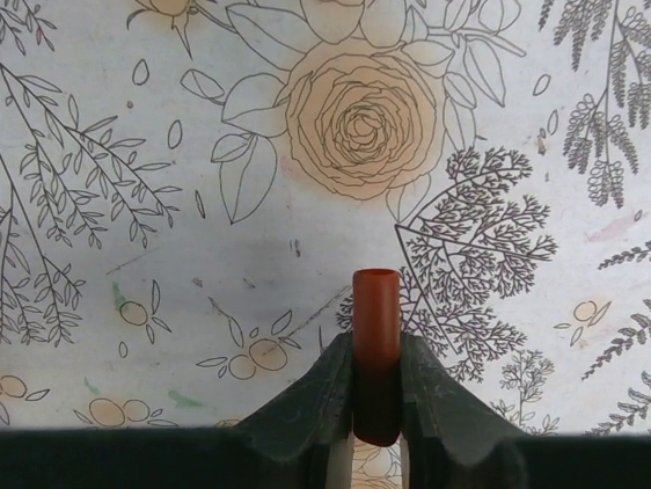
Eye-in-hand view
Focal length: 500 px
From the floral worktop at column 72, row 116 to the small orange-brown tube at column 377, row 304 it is 89 mm.
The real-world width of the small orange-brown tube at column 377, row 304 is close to 11 mm.
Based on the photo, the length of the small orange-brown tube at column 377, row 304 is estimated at 42 mm.
